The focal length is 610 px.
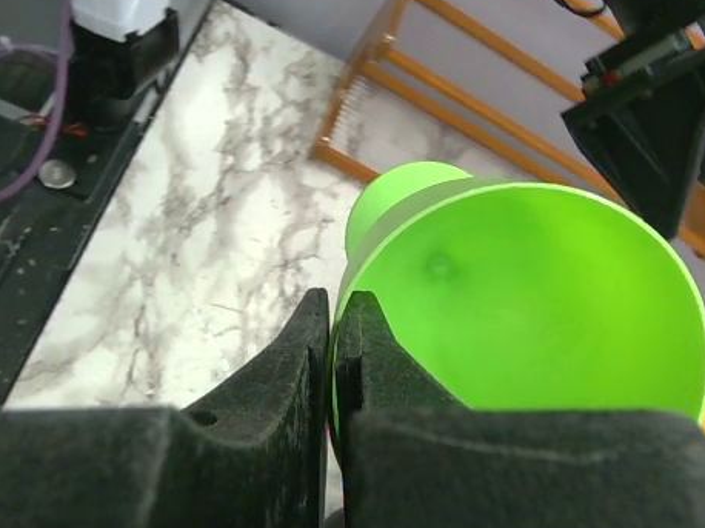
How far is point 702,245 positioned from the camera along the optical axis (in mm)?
722

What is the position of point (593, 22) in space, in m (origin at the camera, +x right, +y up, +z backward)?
(0.286, 0.287, -0.692)

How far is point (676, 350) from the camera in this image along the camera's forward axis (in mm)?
135

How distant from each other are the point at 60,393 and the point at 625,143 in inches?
17.81

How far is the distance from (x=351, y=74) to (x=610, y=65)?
0.477 metres

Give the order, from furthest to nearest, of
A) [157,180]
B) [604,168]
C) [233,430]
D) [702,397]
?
1. [157,180]
2. [604,168]
3. [702,397]
4. [233,430]

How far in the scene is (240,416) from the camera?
77mm

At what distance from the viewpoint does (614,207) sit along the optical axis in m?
0.125

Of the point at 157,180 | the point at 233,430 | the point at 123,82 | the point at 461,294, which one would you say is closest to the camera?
the point at 233,430

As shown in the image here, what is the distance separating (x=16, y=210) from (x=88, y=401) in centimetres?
18.2

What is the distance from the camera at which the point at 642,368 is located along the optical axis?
146 millimetres

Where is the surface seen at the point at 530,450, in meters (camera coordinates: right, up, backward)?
(0.010, -0.010, -0.034)

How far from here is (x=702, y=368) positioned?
0.416ft

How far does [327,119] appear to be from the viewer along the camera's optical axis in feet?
2.333

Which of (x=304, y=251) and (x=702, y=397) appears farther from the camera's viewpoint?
(x=304, y=251)

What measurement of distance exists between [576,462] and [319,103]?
2.482ft

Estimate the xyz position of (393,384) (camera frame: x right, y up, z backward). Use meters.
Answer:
(0.006, -0.017, -0.089)

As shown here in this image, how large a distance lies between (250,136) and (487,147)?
1.148 ft

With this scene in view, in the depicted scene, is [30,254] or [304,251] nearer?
[30,254]

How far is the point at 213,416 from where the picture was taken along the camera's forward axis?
0.075 meters

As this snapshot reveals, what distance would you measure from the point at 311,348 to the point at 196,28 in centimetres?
70.3

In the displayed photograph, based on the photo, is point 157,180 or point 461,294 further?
point 157,180

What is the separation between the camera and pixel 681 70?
0.817 ft
